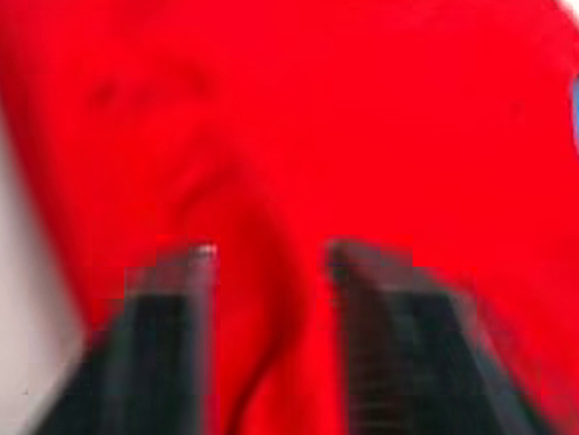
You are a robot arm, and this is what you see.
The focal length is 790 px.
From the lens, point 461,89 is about 27.1 centimeters away.
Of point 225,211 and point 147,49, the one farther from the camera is point 147,49.
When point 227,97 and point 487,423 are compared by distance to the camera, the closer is point 487,423.
